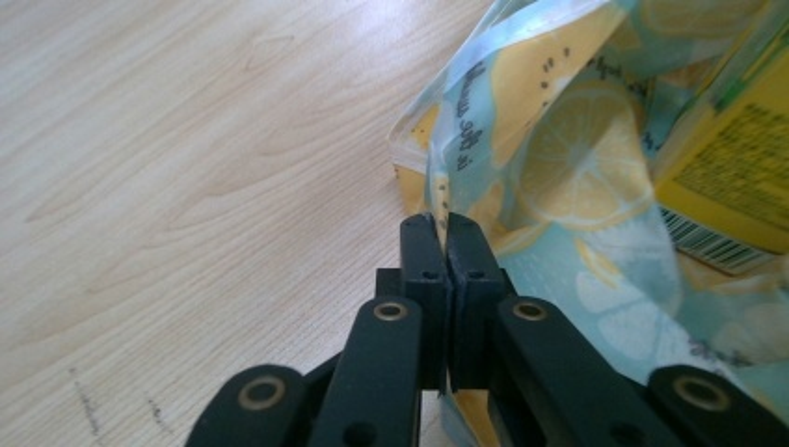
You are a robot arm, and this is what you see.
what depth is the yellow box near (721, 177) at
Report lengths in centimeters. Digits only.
11.0
